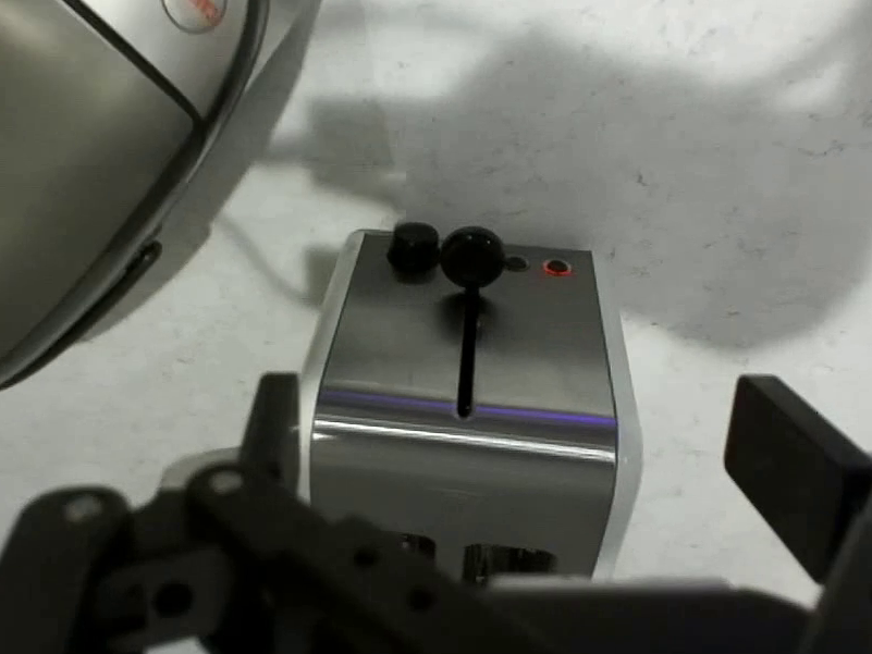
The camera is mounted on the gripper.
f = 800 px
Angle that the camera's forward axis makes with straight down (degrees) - 36°
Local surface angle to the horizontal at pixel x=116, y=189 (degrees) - 36°
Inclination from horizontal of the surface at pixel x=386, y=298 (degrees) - 88°
